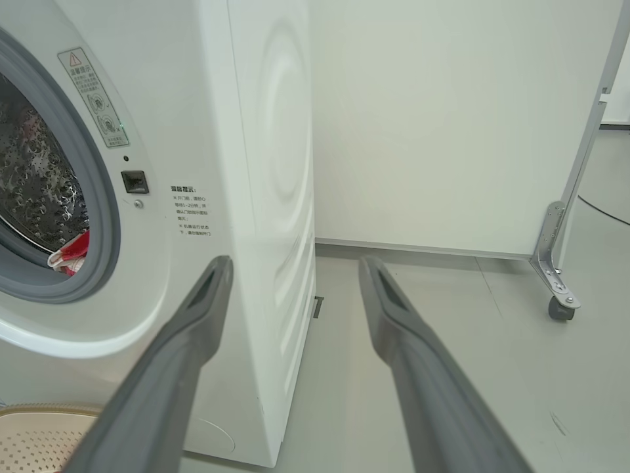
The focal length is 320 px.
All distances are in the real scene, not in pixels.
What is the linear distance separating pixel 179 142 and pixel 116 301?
0.218 metres

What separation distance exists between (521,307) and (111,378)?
2.808 ft

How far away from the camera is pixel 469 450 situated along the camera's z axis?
5.3 cm

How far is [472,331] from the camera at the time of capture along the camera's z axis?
72.6 cm

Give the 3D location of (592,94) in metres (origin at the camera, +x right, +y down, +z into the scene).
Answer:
(0.560, -0.287, 0.708)

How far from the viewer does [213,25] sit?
21.1 cm

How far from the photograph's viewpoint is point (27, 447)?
0.393 meters

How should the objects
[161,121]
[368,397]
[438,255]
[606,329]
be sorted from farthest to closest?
[438,255], [606,329], [368,397], [161,121]

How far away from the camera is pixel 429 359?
7.3cm

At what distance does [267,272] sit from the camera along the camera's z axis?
14.25 inches

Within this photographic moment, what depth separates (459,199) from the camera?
0.832 m

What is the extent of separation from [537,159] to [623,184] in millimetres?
1364

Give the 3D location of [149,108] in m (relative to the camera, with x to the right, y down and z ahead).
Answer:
(-0.117, -0.090, 0.220)

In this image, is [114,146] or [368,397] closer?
[114,146]

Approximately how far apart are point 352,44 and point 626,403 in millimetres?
854

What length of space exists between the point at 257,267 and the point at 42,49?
0.809 feet

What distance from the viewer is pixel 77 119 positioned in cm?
24.8

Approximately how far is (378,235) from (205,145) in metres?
0.723

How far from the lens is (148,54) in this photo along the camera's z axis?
0.206 metres

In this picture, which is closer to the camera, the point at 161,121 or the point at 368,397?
the point at 161,121

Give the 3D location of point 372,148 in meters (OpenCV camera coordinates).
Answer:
(0.133, -0.211, 0.810)

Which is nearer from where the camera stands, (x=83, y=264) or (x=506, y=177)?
(x=83, y=264)

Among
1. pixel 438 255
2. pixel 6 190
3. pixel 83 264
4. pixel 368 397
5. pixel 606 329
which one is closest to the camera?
pixel 83 264
